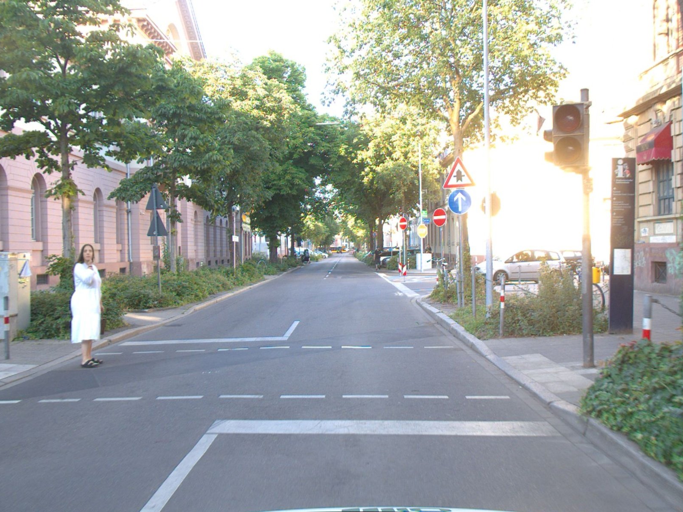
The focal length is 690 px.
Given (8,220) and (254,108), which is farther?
(254,108)

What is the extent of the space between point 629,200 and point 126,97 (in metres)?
10.0

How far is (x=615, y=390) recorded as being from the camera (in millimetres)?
5972

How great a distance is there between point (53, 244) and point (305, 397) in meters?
22.4

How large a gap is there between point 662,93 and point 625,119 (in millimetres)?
3135

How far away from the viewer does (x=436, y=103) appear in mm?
21885

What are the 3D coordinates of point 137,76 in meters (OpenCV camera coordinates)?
(-4.01, -3.37, 13.64)

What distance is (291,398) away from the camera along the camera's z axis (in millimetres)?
7425

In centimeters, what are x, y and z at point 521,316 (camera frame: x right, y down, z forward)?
(326, 105, 1245)

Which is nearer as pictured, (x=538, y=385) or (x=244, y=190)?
(x=538, y=385)

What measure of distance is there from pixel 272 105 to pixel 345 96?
13.3 meters

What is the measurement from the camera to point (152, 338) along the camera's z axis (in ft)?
44.2

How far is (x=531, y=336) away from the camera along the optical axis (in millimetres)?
11519

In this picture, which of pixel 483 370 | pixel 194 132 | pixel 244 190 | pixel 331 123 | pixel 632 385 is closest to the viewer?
pixel 632 385

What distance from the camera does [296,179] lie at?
49200 mm

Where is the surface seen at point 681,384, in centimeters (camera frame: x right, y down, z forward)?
(259, 94, 520)

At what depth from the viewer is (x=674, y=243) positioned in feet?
57.7

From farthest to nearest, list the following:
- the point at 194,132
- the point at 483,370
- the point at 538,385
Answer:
1. the point at 194,132
2. the point at 483,370
3. the point at 538,385

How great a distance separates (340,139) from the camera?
49933 millimetres

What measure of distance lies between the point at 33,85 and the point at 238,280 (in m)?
19.6

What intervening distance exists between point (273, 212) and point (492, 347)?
1657 inches

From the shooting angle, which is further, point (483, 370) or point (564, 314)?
point (564, 314)

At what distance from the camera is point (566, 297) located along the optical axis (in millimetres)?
12175
